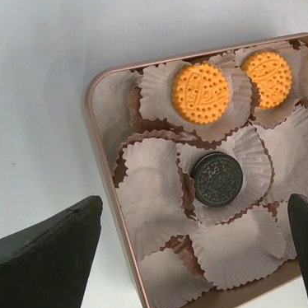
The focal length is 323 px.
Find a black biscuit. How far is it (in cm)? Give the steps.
Pixel: (217, 178)
Edges: (216, 152), (216, 207)
Size in the image = 207 − 152 = 55 px
True size ≈ 4.6 cm
Depth = focal length × true size / size in the image = 323 × 4.6 / 55 = 27.0 cm
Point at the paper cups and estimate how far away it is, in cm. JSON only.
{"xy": [240, 248], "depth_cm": 28.9}
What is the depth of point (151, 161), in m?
0.25
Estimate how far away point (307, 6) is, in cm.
29.5
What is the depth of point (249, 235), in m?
0.29
